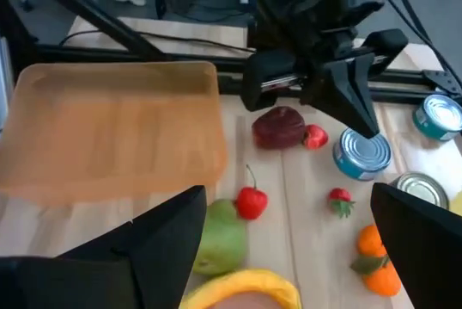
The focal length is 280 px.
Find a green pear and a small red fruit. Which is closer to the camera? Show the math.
Green pear: pixel (223, 243), depth ≈ 29.3 cm
Small red fruit: pixel (252, 200), depth ≈ 36.2 cm
Comparison: 29.3 < 36.2
Closer to the camera: green pear
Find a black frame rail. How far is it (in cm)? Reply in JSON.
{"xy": [31, 53], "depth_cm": 38.9}
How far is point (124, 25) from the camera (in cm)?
37.3
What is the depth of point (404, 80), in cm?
55.4
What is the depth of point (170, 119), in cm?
43.8
